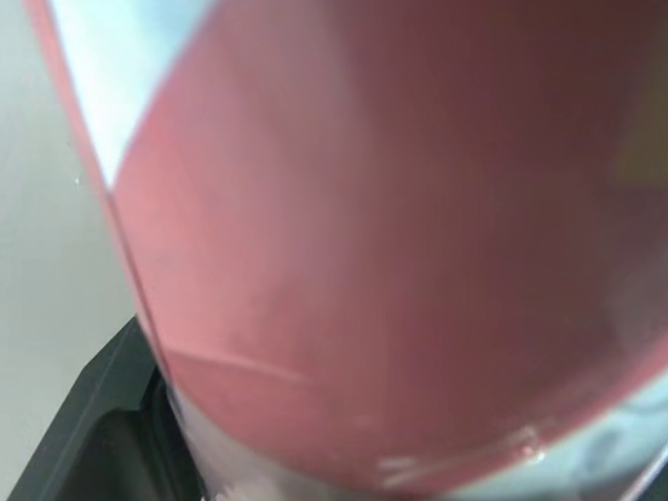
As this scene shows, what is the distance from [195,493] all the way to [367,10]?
74 mm

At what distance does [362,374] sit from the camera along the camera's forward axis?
2.15 inches

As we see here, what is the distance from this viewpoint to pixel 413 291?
6.0cm

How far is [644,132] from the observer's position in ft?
0.333

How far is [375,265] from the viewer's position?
0.197ft

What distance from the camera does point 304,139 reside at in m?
0.064

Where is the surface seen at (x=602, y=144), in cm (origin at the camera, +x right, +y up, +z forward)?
(5.9, 2.3, 10.4)

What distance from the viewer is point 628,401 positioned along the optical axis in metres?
0.062

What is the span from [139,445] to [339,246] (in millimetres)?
38

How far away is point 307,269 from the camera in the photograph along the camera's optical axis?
5.9 cm

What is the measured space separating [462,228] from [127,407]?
0.051m

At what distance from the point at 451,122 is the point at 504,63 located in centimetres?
1.3

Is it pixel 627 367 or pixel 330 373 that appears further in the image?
pixel 627 367

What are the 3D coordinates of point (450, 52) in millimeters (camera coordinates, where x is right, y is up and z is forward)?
(16, 28, 66)

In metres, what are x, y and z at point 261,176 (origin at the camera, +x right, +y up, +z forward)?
(-0.010, 0.010, 0.065)

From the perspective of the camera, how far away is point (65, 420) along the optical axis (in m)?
0.061

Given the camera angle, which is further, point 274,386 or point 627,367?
point 627,367

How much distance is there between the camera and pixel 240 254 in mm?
62

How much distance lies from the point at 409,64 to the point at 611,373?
0.190ft
